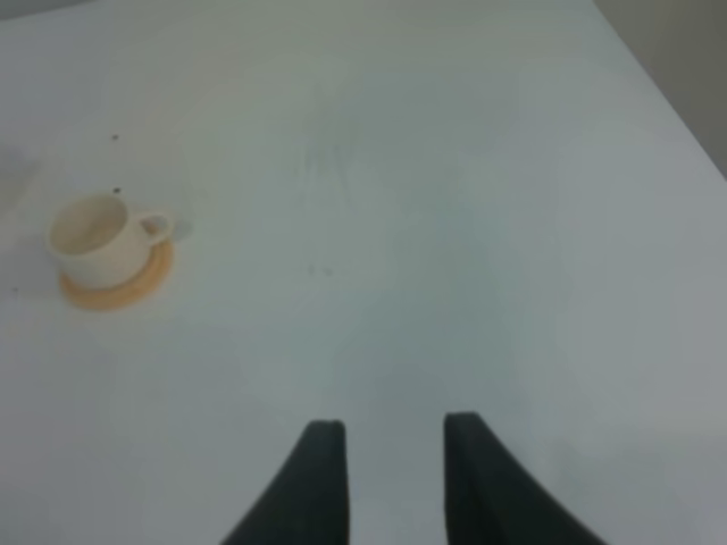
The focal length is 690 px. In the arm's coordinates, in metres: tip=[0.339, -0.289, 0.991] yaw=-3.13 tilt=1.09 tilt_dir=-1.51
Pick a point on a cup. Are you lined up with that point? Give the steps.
Cup: pixel (99, 243)
Going straight down, the gripper lands: below the picture
Error right in the picture ≈ -0.196 m
Error up in the picture ≈ 0.267 m
Picture right, in the arm's axes = (cos(yaw), sin(yaw)) = (cos(-3.13), sin(-3.13)) = (-1.000, -0.012)
Picture up, in the arm's axes = (-sin(yaw), cos(yaw)) = (0.012, -1.000)
Move = error right * picture right + error up * picture up = -0.196 * (-1.000, -0.012) + 0.267 * (0.012, -1.000) = (0.199, -0.265) m
Goal = tip + move = (0.339, -0.289) + (0.199, -0.265) = (0.538, -0.554) m
Distance to move = sqrt(0.199^2 + (-0.265)^2) = 0.331 m
Lined up (within 0.02 m)? 0.331 >= 0.02, so no
